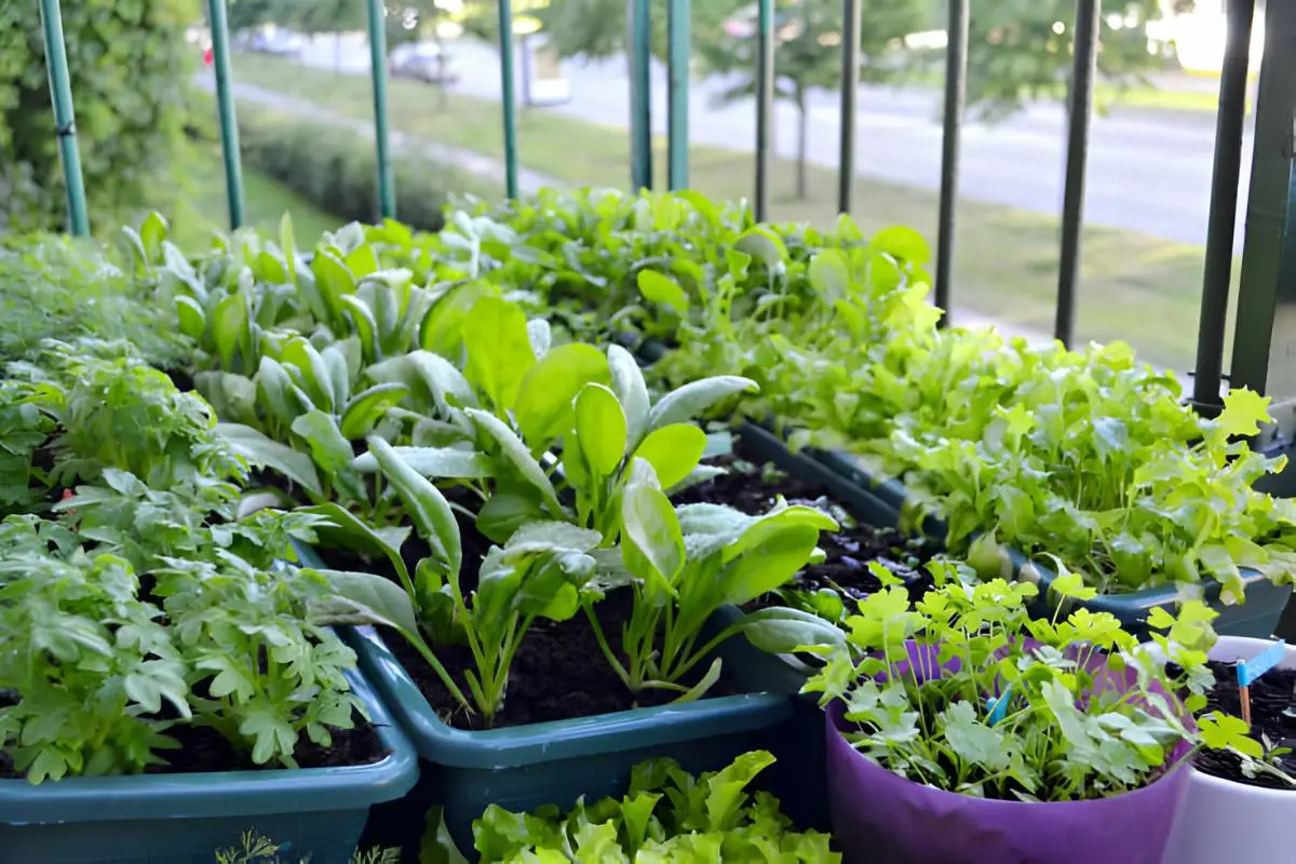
[request] What's the blue plant marker stick at (x=1255, y=674)'s width? Report lengths in m.
[reply] about 0.014 meters
[request] The blue plant marker stick at (x=1255, y=674) is how far from the camera? Report lengths in m.
[reply] about 1.081 meters
